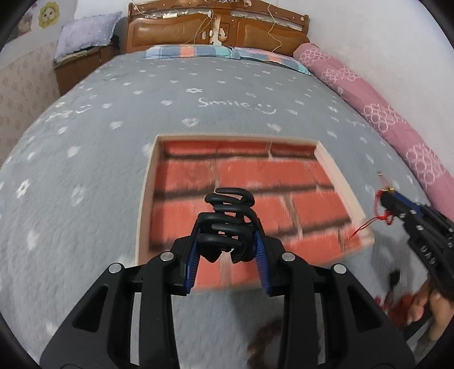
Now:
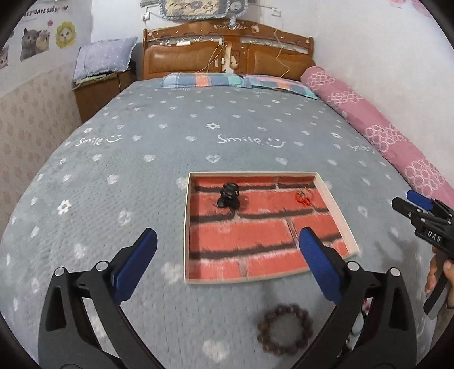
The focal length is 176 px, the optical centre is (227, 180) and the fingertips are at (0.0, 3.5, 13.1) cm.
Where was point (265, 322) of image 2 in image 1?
[257, 342]
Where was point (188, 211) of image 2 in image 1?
[151, 184]
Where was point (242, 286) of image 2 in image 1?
[224, 295]
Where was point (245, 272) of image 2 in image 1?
[228, 276]
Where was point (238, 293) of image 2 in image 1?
[219, 305]
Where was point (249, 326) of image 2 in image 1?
[235, 348]
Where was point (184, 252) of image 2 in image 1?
[138, 241]
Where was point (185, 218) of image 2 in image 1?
[145, 193]
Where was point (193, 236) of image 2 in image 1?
[156, 218]
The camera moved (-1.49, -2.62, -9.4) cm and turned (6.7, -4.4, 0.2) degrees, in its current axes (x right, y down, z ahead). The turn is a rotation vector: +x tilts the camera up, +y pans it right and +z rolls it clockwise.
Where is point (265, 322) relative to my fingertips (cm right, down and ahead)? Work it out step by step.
In image 1: (257, 342)
Lens distortion: too large to triangulate
Depth ≈ 19.7 cm
Right of the camera ≈ 5.7 cm
Down from the camera ≈ 21.4 cm
From the fingertips = (right, down, depth) - fingertips = (5.7, 21.4, 19.7) - (0.0, 3.5, 13.1) = (5.7, 17.9, 6.6) cm
Between the fingers? no
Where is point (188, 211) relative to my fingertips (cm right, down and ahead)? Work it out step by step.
In image 1: (151, 184)
Lens distortion: too large to triangulate
Depth ≈ 33.3 cm
Right of the camera ≈ -7.5 cm
Down from the camera ≈ 6.0 cm
From the fingertips = (right, down, depth) - fingertips = (-7.5, 6.0, 33.3) - (0.0, 3.5, 13.1) = (-7.5, 2.5, 20.2) cm
Between the fingers? no
